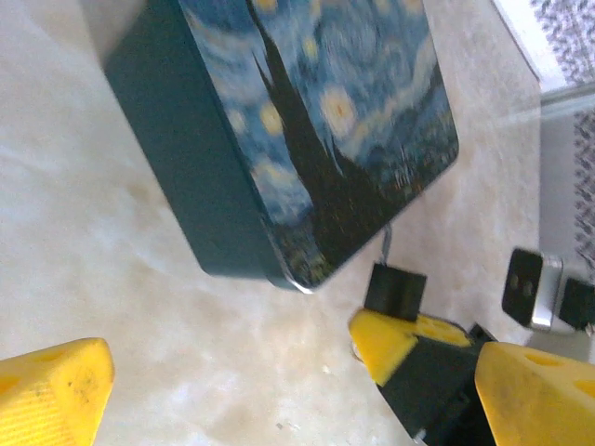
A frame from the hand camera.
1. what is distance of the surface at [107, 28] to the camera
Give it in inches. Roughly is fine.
7 inches
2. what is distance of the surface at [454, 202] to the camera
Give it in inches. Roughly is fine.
16 inches
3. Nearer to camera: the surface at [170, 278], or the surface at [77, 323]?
The surface at [77, 323]
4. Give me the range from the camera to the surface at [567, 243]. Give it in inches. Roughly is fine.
25 inches
